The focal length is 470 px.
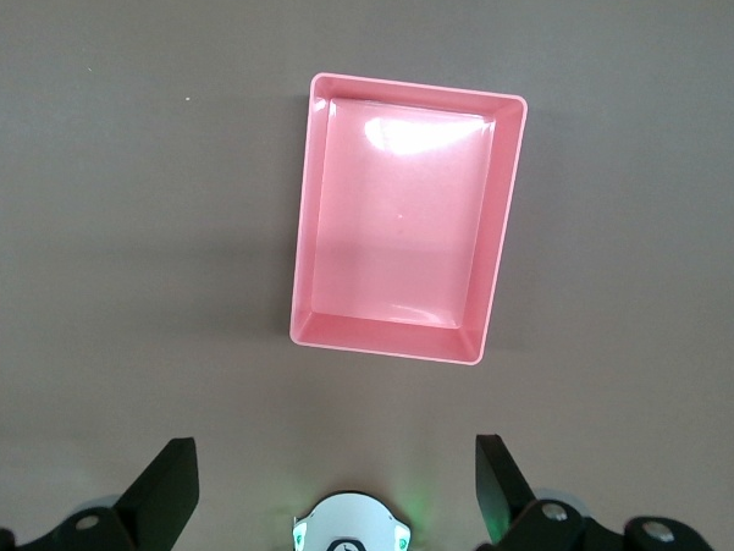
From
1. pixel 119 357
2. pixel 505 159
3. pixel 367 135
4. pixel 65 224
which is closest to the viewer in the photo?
pixel 505 159

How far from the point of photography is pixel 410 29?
0.590 meters

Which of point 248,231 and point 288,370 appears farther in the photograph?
point 288,370

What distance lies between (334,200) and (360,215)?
0.137 ft

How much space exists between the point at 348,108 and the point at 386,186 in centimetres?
11.3

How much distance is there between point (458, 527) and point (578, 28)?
745 millimetres

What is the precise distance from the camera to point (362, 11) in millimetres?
587

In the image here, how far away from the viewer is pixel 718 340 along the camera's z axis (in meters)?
0.670

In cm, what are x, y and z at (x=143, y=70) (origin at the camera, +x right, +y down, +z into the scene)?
(-29.3, -26.9, 61.3)

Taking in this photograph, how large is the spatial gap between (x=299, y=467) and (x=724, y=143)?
75.5 centimetres

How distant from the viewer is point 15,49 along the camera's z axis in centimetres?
61.2

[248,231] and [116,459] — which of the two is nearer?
[248,231]

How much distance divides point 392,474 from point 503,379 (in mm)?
231

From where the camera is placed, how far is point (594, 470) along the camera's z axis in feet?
2.385

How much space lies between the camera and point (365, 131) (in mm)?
620

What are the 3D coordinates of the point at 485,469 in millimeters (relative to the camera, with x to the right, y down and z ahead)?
(35, 58, 140)

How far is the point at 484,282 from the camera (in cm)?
59.7

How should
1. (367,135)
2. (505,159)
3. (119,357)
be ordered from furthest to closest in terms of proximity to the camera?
1. (119,357)
2. (367,135)
3. (505,159)

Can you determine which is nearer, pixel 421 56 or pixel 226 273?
pixel 421 56

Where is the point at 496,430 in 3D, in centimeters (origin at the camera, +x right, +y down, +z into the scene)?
(19.6, 23.5, 71.7)

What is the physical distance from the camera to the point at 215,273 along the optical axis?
67.4cm

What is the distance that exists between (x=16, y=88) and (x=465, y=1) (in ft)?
1.966

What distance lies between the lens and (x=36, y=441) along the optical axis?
0.751 meters
